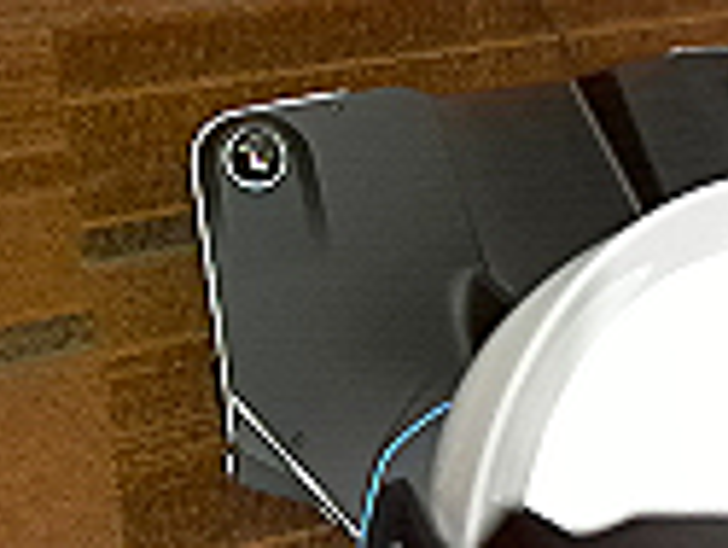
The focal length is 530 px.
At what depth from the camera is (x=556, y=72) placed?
2.789 feet

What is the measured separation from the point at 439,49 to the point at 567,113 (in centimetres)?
34.2

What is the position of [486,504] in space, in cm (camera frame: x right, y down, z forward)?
(3.5, 6.7, 15.5)

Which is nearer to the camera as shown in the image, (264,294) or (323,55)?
(264,294)

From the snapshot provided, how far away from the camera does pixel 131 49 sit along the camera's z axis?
745 millimetres

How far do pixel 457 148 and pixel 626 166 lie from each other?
0.181 m

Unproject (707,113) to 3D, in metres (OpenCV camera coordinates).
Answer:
(0.349, -0.163, 0.551)

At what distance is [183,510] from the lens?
26.17 inches

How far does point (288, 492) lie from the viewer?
406mm

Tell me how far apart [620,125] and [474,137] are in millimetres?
158

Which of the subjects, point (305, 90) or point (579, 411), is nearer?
point (579, 411)

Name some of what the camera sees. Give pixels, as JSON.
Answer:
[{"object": "white bowl", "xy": [672, 381]}]

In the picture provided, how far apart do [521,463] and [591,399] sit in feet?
0.087

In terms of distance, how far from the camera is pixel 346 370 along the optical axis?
0.433 metres

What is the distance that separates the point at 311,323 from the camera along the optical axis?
0.439 metres

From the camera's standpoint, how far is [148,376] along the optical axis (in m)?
0.681

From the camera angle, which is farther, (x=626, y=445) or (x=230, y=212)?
(x=230, y=212)

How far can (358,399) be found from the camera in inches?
16.87
